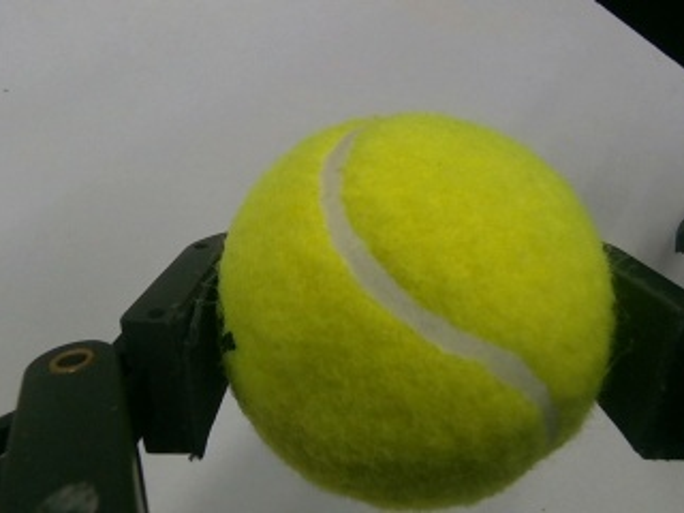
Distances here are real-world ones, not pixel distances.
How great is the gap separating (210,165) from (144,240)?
51 millimetres

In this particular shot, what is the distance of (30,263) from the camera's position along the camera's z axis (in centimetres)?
20.4

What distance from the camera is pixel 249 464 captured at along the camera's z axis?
19.7 centimetres

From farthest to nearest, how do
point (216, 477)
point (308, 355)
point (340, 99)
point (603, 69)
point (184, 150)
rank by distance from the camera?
point (603, 69) → point (340, 99) → point (184, 150) → point (216, 477) → point (308, 355)

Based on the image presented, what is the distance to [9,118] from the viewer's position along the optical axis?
224 millimetres

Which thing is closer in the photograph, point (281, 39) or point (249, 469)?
point (249, 469)

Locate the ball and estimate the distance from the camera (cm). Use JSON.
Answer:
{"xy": [417, 311], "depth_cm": 5.0}

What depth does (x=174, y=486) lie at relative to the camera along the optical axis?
0.188 m

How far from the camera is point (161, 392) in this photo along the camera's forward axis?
7.0 centimetres

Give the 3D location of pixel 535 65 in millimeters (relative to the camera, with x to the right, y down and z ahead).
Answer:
(138, -137, 328)

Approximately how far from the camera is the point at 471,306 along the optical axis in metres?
0.049

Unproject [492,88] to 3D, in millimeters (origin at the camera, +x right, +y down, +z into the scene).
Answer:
(101, -113, 310)

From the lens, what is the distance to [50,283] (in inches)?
8.02

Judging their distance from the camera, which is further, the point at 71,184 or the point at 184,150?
the point at 184,150

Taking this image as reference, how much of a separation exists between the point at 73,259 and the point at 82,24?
5.31 inches

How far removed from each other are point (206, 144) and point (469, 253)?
0.220 m

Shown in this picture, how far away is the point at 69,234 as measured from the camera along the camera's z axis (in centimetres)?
21.3

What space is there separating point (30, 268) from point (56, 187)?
4.1cm
